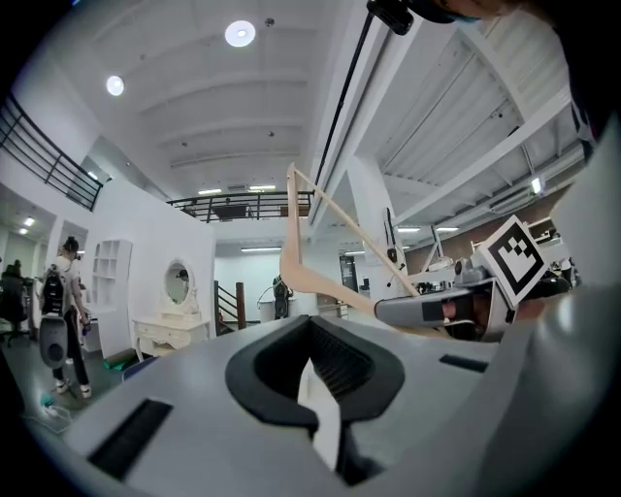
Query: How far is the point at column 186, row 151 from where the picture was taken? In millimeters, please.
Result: Estimated at 3920 mm.
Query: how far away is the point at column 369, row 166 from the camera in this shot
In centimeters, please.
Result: Looks like 126.7 cm.
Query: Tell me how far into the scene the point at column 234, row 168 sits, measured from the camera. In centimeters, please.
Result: That's 538.2 cm.
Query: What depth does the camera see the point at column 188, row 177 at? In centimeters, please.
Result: It's 503.6 cm away.
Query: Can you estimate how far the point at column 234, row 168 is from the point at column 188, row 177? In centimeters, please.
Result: Just about 220.2 cm.
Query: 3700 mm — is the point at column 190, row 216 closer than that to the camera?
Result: yep
